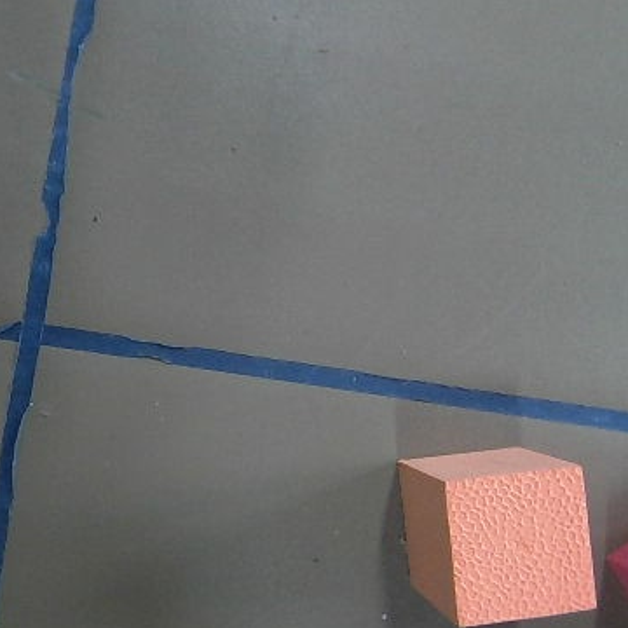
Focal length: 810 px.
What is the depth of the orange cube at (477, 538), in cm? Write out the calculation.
Real size ≈ 7.9 cm
Edge pixels: (407, 546), (587, 526)
Apparent size = √((587 − 407)² + (546 − 526)²) = 181 px
Depth = focal length × real size / apparent size = 810 × 7.9 / 181 = 35.4 cm
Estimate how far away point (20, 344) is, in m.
0.375
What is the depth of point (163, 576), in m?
0.378
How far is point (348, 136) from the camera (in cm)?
38.8
